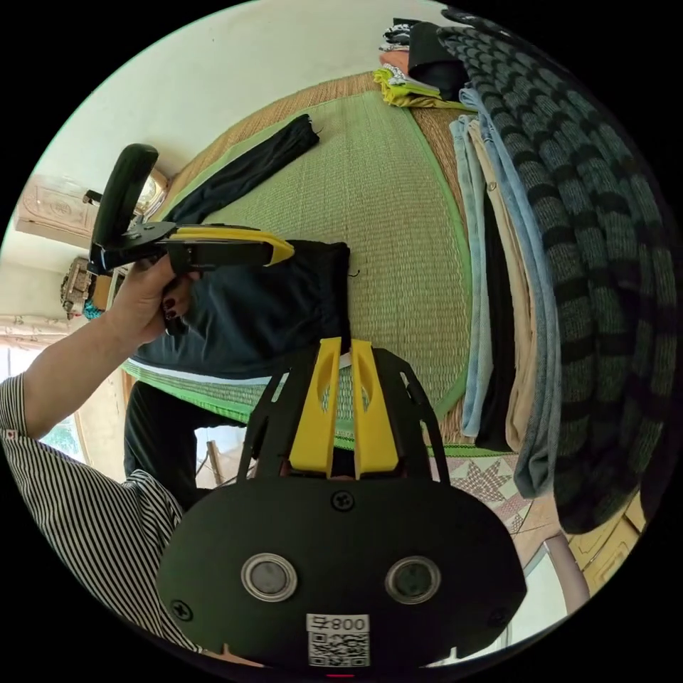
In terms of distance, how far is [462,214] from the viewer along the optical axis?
0.555ft

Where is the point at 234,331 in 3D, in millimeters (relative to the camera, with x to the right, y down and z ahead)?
(-153, -22, 252)

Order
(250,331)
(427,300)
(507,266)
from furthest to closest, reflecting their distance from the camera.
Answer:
(250,331) > (427,300) > (507,266)

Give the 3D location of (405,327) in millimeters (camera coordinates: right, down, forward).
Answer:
(56, -18, 180)

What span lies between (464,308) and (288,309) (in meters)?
0.184

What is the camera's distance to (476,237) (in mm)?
156

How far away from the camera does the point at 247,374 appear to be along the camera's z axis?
24.2 centimetres

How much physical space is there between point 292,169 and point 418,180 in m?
0.215

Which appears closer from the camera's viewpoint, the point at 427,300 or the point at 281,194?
the point at 427,300

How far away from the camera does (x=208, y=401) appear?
0.892 feet

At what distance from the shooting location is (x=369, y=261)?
19.8 cm

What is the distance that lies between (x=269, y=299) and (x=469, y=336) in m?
0.223

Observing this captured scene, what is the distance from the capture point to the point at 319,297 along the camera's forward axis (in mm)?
205

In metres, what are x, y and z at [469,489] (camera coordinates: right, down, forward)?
(0.483, 0.550, 0.567)

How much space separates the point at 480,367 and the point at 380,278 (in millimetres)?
125

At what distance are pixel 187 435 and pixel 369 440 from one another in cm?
63.5

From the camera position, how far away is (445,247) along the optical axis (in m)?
0.174

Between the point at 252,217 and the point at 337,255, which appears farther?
the point at 252,217

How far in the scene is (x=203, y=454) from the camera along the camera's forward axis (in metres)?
1.065

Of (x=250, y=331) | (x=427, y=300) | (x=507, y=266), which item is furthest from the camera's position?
(x=250, y=331)

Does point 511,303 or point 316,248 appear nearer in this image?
point 511,303

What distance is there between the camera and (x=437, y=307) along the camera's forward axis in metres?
0.172

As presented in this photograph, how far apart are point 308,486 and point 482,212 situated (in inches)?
9.61
